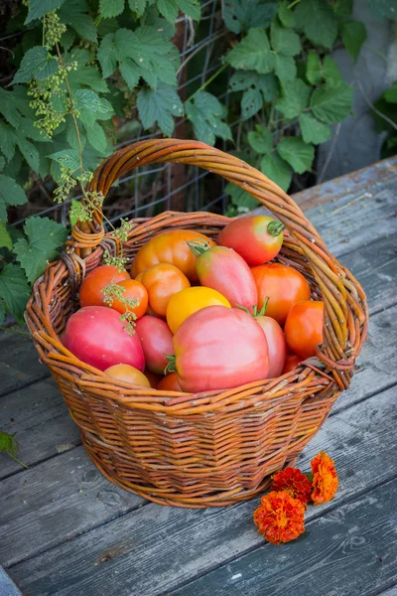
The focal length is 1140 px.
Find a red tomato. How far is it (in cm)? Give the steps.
Location: (219, 350)
Edges: (175, 357), (266, 343)
Size in the image = √((266 - 175)² + (357 - 343)²) = 92 px
Real size ≈ 8.4 cm
Distance = focal length · real size / size in the image = 1140 · 8.4 / 92 = 104.1 cm
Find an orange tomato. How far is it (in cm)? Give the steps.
Location: (170, 252)
Edges: (133, 260), (214, 242)
Size in the image = √((214 - 133)² + (260 - 242)²) = 83 px
Real size ≈ 8.9 cm
Distance = focal length · real size / size in the image = 1140 · 8.9 / 83 = 122.2 cm
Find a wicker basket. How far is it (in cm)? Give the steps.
Location: (216, 419)
Edges: (175, 139), (213, 506)
Size in the image = √((213 - 175)² + (506 - 139)²) = 369 px
Real size ≈ 34.1 cm
Distance = focal length · real size / size in the image = 1140 · 34.1 / 369 = 105.3 cm
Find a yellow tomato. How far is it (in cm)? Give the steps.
Location: (192, 304)
Edges: (167, 315), (219, 292)
Size in the image = √((219 - 167)² + (315 - 292)²) = 57 px
Real size ≈ 5.6 cm
Distance = focal length · real size / size in the image = 1140 · 5.6 / 57 = 112.0 cm
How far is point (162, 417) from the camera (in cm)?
100.1
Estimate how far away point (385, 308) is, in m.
1.392
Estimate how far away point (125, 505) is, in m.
1.126
